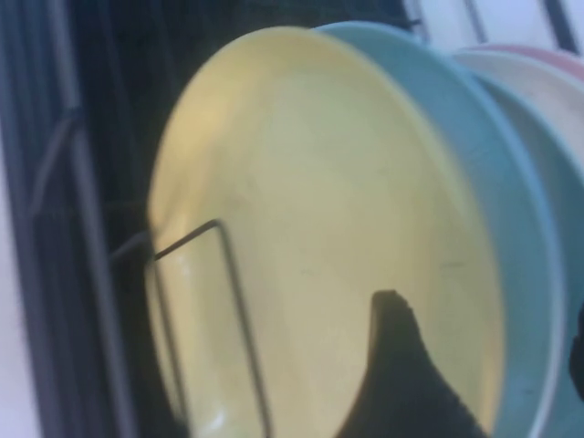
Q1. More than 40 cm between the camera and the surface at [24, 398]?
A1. No.

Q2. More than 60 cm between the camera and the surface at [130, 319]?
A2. No.

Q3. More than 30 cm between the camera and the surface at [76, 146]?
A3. No.

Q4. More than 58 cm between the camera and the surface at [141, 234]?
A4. No.

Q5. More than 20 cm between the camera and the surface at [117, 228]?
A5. Yes.

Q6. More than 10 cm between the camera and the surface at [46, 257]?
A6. Yes.

